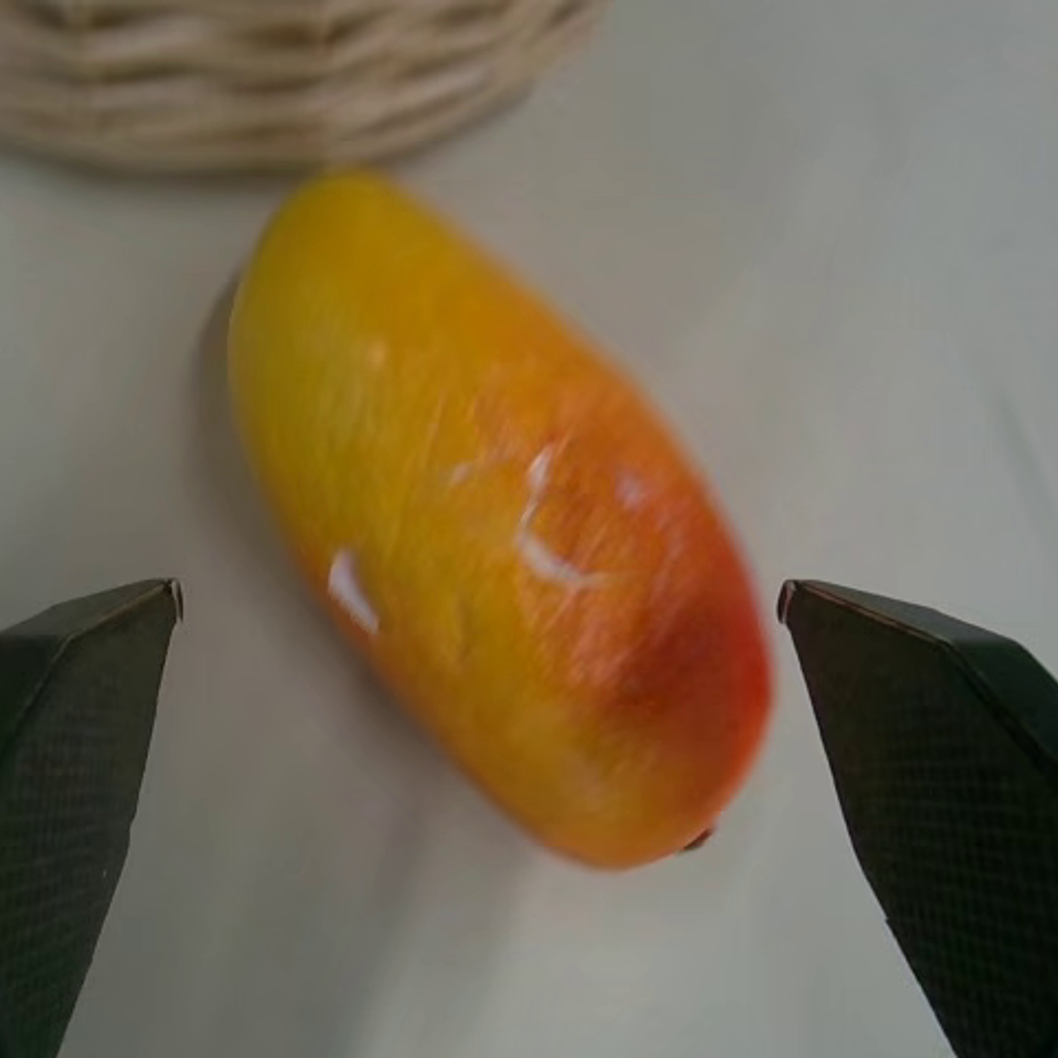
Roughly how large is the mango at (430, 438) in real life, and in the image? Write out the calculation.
Real span ≈ 10.0 cm
Edges: (262, 235), (729, 799)
Span in pixels = √((729 − 262)² + (799 − 235)²) = 732 px
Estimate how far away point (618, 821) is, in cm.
11.1
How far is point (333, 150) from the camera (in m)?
0.156
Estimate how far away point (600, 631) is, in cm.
10.8
